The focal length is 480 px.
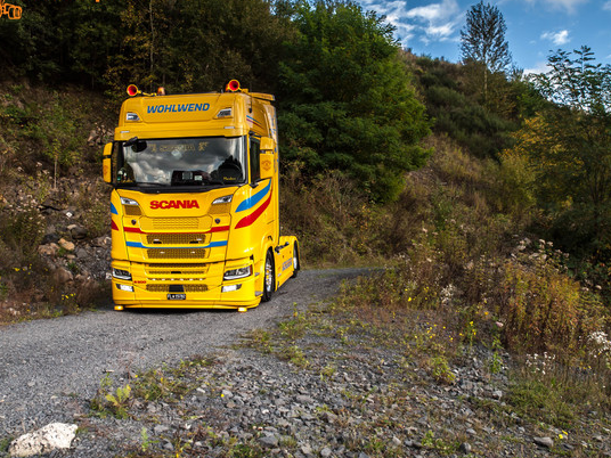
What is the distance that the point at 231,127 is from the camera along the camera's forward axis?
835cm

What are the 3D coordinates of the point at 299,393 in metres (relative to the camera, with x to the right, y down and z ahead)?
(-0.06, 1.62, 4.75)

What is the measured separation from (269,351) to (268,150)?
4151 mm

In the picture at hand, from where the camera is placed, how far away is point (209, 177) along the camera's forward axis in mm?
8199

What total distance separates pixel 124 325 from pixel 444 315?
200 inches

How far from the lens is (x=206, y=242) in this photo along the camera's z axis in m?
8.11

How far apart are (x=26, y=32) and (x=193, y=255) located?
1475 cm

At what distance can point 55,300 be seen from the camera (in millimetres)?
9180

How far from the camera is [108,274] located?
11.7 m

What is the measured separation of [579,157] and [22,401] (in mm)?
13590

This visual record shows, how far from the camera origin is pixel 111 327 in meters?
7.26

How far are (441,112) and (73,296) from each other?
1376 inches

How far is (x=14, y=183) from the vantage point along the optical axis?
14833mm

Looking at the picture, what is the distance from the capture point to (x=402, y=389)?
5054 mm

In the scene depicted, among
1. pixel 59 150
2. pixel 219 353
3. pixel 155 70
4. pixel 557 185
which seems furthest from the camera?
pixel 155 70

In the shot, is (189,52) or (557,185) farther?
(189,52)

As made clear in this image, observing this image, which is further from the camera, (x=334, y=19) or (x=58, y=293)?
(x=334, y=19)

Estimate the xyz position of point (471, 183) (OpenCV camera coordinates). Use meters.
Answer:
(10.56, -2.87, 30.43)

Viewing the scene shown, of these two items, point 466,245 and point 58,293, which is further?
point 466,245

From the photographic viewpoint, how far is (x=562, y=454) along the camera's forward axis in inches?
156

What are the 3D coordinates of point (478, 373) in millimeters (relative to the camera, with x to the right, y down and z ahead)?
(2062, 1720, 5748)

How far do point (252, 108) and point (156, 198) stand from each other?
2626 mm

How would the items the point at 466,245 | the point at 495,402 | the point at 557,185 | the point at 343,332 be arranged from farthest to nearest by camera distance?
the point at 557,185 > the point at 466,245 > the point at 343,332 > the point at 495,402
